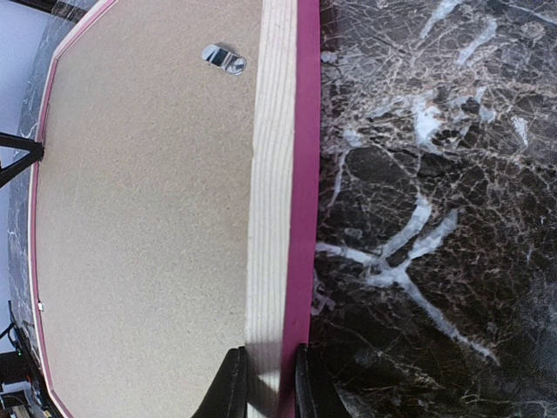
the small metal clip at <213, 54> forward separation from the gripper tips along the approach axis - 6.7 cm
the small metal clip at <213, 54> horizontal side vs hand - left
